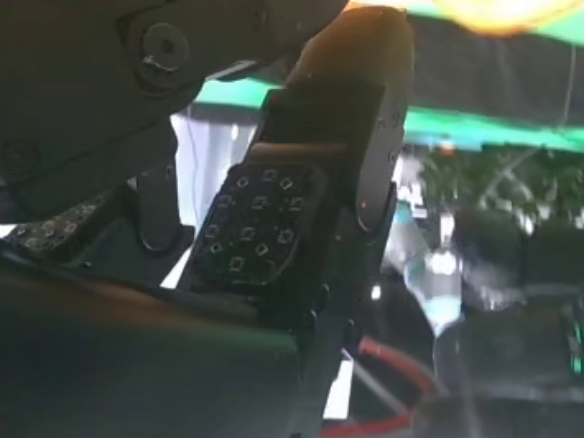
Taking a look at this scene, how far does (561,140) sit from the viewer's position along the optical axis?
1103mm

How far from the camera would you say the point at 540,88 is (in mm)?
980

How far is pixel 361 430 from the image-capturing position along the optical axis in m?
4.378

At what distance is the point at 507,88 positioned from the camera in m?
0.966
